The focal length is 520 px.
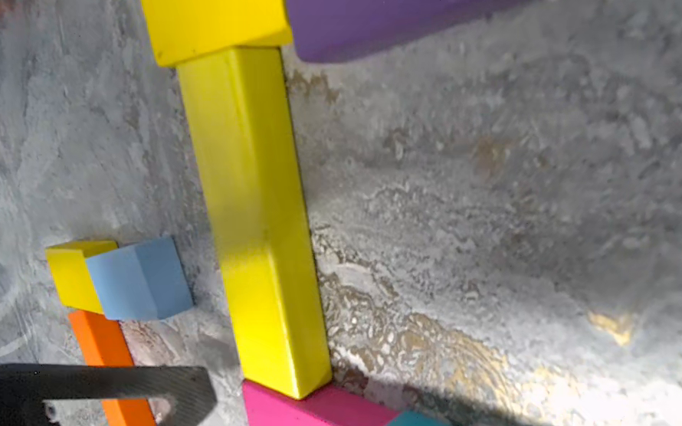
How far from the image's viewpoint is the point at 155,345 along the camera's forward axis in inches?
10.33

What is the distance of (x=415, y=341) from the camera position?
0.424 ft

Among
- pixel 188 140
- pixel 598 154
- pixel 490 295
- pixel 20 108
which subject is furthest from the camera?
pixel 20 108

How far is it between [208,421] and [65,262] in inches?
4.27

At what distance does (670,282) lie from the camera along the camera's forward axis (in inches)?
3.18

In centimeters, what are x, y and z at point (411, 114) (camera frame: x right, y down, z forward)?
(1.7, -2.0, 11.8)

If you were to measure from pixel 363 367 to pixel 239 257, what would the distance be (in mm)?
47

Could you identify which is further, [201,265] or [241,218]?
[201,265]

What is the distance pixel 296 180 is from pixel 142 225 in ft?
0.38

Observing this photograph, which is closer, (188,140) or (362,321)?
(362,321)

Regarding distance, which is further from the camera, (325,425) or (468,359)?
(325,425)

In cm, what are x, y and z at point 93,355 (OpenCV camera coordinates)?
(-12.9, 7.3, 29.1)

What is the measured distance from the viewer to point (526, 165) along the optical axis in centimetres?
9.8

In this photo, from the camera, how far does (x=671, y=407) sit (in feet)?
0.27

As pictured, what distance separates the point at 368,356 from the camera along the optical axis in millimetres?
144

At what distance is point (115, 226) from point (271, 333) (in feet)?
0.46

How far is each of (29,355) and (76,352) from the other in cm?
14.6

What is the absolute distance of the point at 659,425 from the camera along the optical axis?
8.5 centimetres

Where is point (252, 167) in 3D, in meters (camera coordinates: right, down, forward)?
(-0.022, -0.010, 0.143)

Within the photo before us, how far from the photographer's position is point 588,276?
0.09 m

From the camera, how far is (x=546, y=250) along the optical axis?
3.84 inches

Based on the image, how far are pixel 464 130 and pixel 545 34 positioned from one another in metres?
0.02

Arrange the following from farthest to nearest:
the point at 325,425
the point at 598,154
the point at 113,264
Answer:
the point at 113,264 → the point at 325,425 → the point at 598,154
